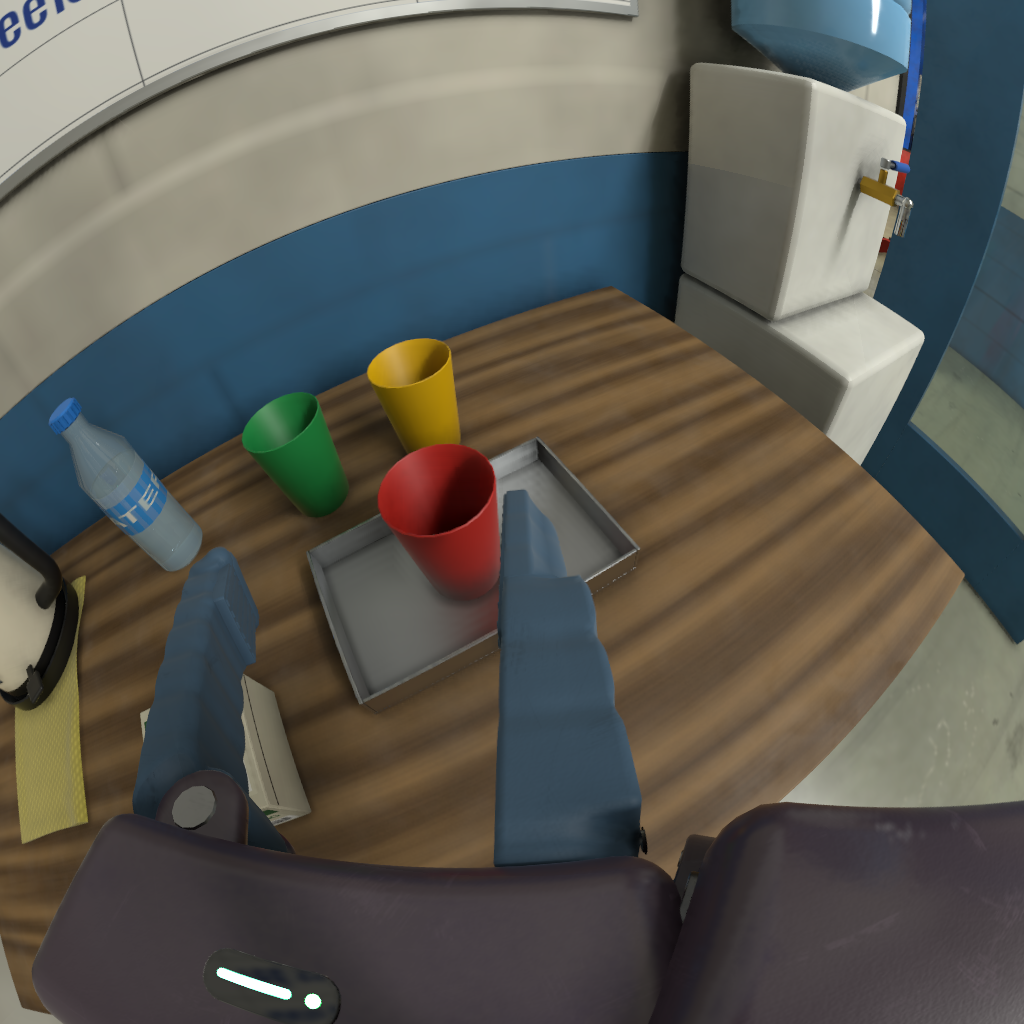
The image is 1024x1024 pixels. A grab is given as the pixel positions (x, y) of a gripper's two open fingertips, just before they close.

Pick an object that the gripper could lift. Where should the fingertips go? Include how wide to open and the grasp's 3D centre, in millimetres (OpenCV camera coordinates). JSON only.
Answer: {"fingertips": [[266, 487], [341, 429]], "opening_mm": 81, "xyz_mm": [-173, -45, 359]}

